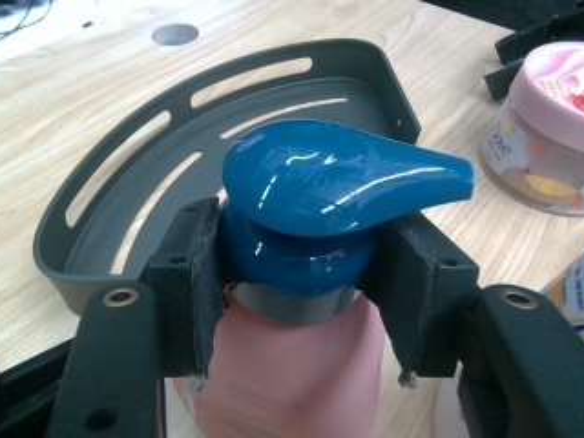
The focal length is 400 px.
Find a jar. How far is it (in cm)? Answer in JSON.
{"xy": [564, 148], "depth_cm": 23.0}
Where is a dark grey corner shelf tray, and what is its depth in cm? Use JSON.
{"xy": [345, 92], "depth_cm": 34.5}
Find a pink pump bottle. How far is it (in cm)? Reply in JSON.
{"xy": [322, 179], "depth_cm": 8.0}
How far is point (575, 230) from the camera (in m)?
0.253
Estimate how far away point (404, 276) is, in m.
0.085
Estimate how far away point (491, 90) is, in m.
0.335
